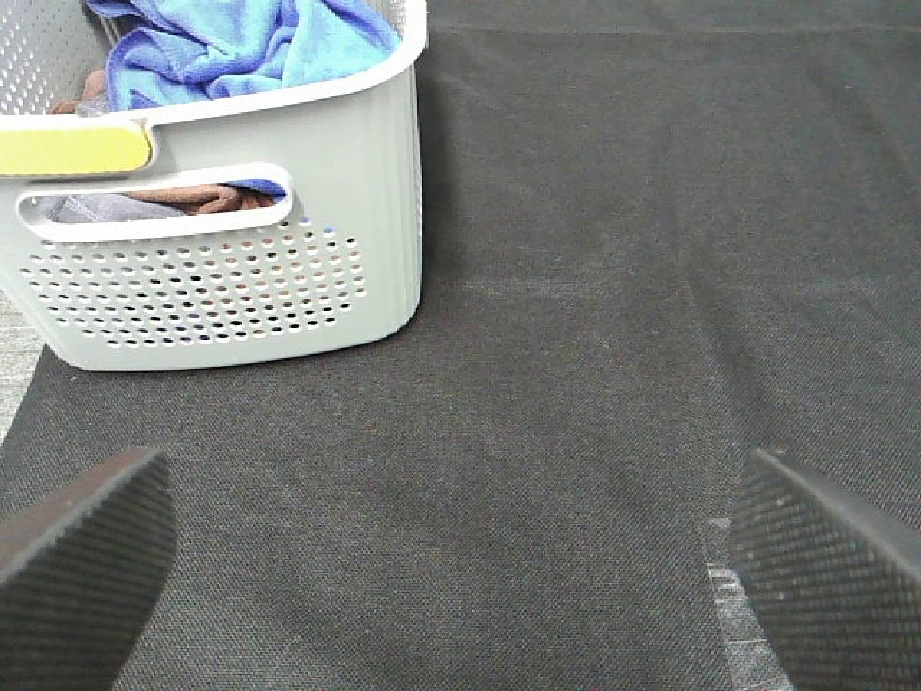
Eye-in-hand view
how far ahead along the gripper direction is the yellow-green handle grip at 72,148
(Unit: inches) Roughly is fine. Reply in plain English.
The fingertips would come level with the yellow-green handle grip at 72,148 after a forward move of 8 inches.
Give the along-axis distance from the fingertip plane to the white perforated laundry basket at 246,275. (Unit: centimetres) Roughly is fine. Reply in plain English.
Along the tool axis, the white perforated laundry basket at 246,275 sits beyond the tool tip by 26 centimetres.
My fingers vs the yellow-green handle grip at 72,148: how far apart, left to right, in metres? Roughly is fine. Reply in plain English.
For the fingers to line up with the yellow-green handle grip at 72,148, the hand should shift 0.15 metres left.
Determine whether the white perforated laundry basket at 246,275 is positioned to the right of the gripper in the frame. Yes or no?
No
